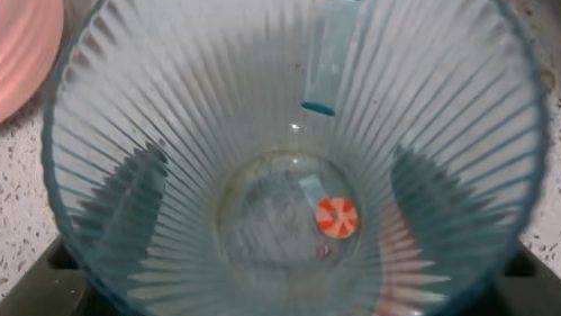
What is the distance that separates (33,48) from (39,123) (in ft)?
0.174

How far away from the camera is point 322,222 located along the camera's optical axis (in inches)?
5.96

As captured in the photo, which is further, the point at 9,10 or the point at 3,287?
the point at 3,287

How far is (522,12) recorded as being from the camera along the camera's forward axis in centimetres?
19.0

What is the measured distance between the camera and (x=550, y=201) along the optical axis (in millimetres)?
161

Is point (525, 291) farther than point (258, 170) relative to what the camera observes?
No

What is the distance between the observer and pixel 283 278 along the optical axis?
0.146 meters

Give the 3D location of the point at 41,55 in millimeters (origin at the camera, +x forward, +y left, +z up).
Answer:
(154, 107, 46)

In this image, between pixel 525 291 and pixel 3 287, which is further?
pixel 3 287

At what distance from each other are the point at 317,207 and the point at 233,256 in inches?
1.61

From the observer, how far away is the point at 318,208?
0.153 m

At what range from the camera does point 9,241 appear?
16.5 centimetres

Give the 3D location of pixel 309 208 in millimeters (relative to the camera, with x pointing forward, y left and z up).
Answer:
(153, -12, -21)

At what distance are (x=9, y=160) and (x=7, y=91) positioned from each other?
52mm

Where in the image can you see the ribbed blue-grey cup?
[174,119]

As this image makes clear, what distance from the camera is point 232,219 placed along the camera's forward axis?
0.154 meters

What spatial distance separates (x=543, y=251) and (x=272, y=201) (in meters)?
0.111

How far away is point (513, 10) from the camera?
0.191 metres
